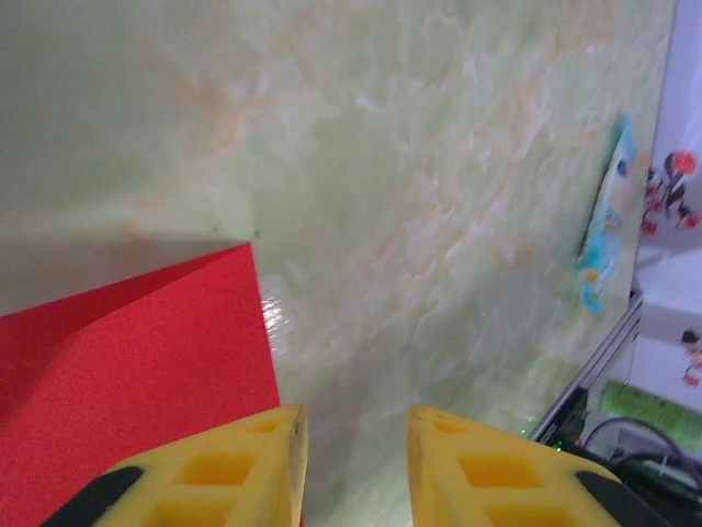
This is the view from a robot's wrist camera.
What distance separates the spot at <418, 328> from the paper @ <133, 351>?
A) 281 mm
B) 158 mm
B
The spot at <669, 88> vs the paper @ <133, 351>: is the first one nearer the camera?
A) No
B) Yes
A
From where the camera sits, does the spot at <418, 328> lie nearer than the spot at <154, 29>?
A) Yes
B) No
B
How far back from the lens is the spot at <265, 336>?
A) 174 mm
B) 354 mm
A
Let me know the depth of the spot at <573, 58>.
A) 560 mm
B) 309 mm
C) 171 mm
B
